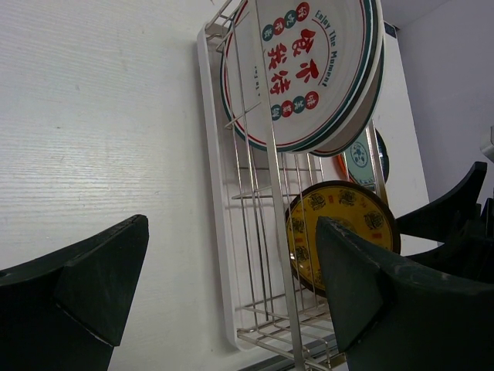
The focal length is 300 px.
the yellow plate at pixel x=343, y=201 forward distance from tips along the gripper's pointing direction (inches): 6
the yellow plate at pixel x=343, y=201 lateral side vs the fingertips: right
